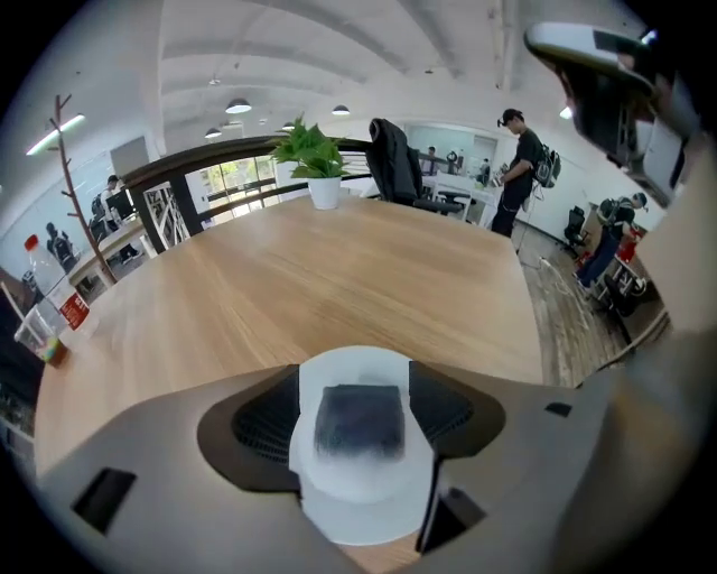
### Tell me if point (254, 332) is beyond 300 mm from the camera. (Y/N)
N

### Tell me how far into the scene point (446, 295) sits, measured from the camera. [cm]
23.1 cm

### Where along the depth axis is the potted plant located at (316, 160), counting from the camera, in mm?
425 mm

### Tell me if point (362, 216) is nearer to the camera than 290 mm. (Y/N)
N

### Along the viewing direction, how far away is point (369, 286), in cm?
24.2 cm

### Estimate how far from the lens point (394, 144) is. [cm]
86.5 cm

